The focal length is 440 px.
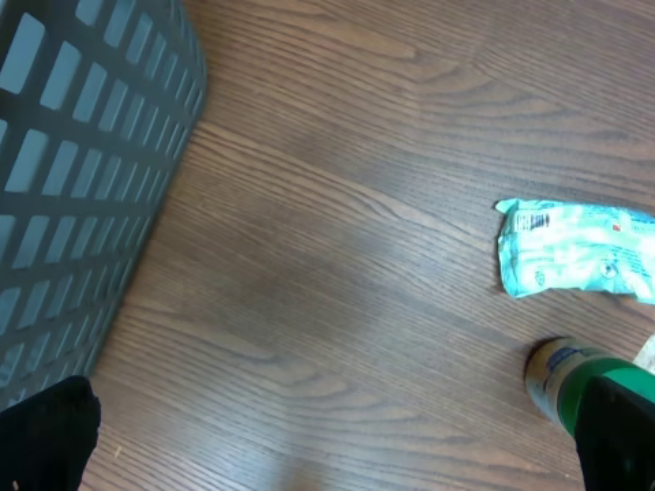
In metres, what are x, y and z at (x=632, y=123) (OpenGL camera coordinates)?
(0.250, 0.100, -0.368)

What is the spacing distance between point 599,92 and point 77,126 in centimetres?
38.5

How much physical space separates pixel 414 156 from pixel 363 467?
272mm

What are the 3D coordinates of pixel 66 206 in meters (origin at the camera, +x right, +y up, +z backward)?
(-0.128, 0.019, -0.212)

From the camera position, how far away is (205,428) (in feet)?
1.284

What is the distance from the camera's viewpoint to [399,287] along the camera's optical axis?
0.379 m

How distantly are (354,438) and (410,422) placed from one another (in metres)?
0.051

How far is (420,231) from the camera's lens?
14.85 inches

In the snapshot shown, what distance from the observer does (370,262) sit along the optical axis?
0.380m

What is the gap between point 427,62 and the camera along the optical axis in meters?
0.373

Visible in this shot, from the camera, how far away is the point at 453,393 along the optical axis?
38.0 cm

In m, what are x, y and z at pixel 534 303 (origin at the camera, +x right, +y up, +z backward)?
(0.173, -0.049, -0.375)

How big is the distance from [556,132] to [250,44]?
26.8 centimetres

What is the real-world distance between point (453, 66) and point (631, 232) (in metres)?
0.189

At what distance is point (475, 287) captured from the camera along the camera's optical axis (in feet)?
1.236

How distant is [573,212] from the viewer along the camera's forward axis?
13.51 inches

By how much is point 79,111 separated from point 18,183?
0.140 ft

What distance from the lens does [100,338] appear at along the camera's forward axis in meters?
0.354
